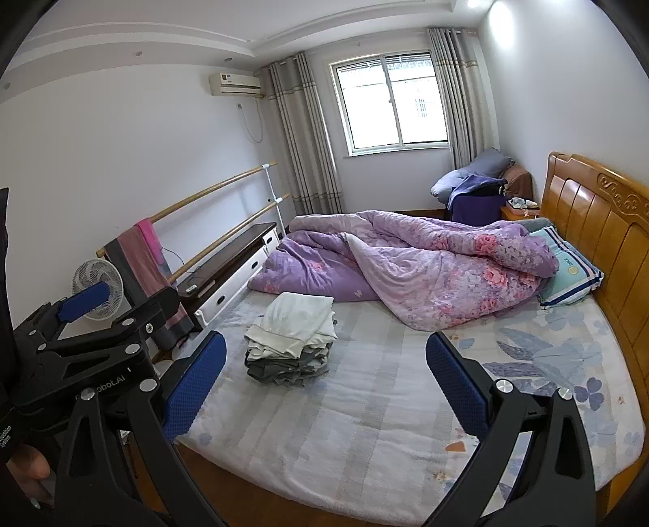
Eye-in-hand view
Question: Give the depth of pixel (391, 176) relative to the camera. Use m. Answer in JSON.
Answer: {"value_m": 3.211}

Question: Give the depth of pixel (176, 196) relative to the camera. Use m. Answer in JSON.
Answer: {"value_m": 2.027}

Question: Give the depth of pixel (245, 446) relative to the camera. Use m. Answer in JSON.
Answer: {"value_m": 0.641}

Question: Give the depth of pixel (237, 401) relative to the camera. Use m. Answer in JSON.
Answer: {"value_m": 0.818}

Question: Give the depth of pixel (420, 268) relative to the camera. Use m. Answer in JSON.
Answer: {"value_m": 1.107}

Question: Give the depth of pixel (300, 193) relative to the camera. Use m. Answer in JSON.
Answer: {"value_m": 3.675}

